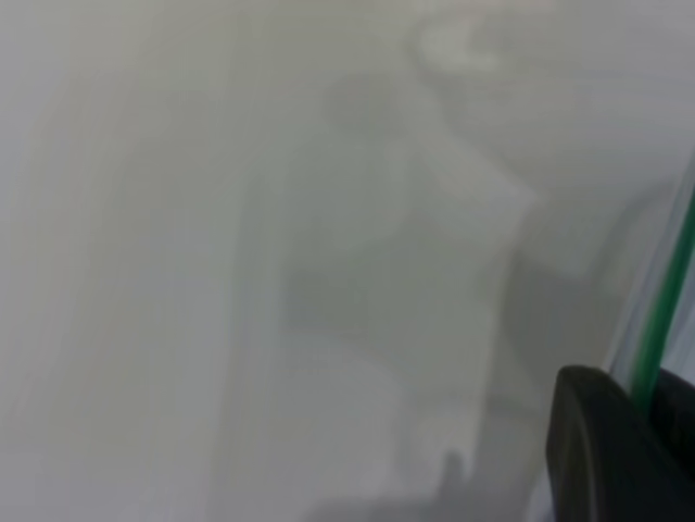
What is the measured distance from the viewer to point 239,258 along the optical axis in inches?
10.94

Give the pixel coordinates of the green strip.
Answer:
[664,306]

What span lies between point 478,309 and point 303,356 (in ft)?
0.231

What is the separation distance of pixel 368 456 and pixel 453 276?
77mm

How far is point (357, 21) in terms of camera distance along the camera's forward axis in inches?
12.15

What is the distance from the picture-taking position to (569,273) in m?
0.259

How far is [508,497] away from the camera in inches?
9.31

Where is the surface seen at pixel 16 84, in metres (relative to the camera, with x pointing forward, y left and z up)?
(0.313, 0.158, 0.086)

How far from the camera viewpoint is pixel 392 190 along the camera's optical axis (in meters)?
0.280

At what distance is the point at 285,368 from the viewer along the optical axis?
0.257 metres

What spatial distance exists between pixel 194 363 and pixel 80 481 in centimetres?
5.8

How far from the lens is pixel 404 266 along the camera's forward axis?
26.8 cm

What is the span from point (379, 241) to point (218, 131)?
0.300 ft

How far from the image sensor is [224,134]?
0.299 meters

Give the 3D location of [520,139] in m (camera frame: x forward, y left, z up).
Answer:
(0.281, -0.070, 0.054)
